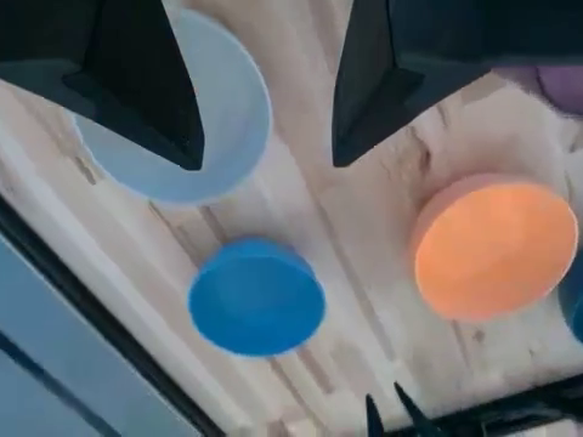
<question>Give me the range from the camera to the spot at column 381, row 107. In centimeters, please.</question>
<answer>6.7 cm.</answer>
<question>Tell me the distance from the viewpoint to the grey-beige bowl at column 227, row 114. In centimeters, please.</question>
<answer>39.8 cm.</answer>
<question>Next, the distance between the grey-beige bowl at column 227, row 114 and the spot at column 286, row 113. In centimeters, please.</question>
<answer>6.0 cm.</answer>
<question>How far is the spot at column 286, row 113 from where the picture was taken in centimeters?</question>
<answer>39.8 cm.</answer>
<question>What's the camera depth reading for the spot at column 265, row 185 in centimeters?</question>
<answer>43.5 cm.</answer>
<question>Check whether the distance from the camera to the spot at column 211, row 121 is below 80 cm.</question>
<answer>Yes.</answer>
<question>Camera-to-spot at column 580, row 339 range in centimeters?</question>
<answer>46.4 cm.</answer>
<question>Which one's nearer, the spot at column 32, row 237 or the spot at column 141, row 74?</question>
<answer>The spot at column 141, row 74.</answer>
